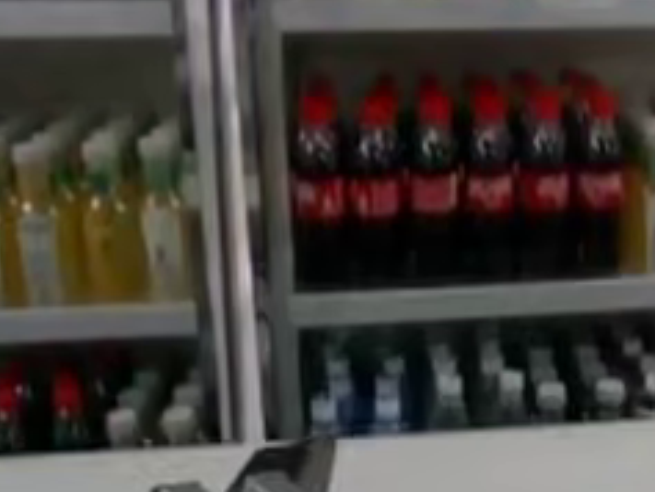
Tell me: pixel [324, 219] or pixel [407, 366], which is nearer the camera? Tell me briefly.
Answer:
Between pixel [324, 219] and pixel [407, 366], the one more in the foreground is pixel [324, 219].
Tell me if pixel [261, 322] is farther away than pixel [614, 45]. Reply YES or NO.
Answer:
NO
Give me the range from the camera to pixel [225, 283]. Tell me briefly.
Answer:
Looking through the camera, pixel [225, 283] is about 1.036 m away.
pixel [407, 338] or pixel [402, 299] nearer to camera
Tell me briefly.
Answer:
Between pixel [407, 338] and pixel [402, 299], the one that comes first in depth is pixel [402, 299].
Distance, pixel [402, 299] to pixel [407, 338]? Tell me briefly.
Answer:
The segment joining pixel [402, 299] and pixel [407, 338] has a length of 0.246 m.
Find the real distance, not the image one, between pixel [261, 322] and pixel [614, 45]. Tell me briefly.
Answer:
A straight line from pixel [261, 322] to pixel [614, 45] would be 0.738 m long.
